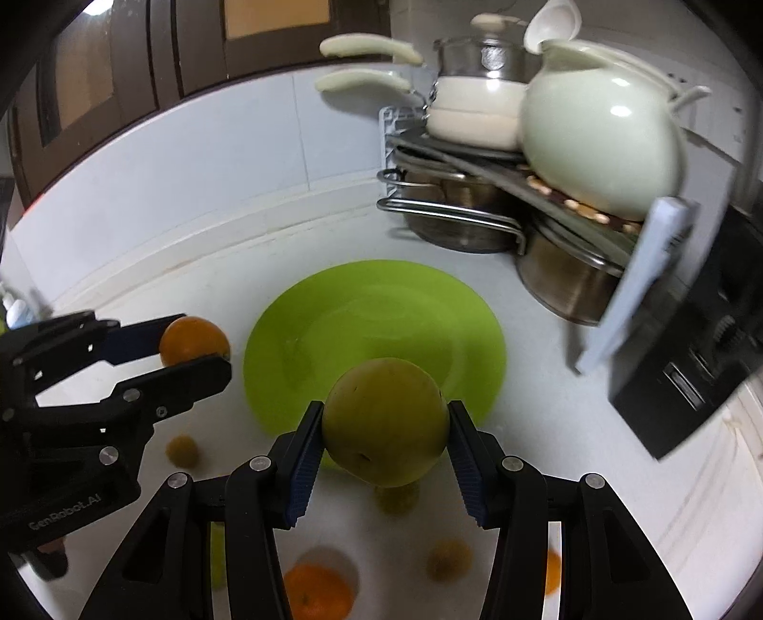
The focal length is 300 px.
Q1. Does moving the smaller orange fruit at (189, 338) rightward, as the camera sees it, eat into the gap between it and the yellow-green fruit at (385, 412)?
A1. yes

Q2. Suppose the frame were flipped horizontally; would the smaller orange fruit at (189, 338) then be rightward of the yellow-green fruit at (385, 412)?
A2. yes

